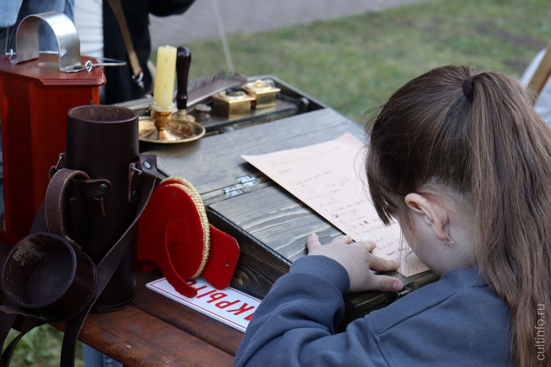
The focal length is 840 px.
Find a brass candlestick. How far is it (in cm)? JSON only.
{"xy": [168, 127], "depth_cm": 133.7}
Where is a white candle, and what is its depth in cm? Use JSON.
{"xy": [164, 76], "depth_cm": 128.0}
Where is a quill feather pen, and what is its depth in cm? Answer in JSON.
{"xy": [197, 90], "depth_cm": 147.6}
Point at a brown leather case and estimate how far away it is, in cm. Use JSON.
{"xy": [114, 211], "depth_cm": 106.1}
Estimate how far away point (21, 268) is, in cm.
102.9
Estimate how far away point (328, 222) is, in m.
1.167
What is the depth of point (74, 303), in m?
1.027
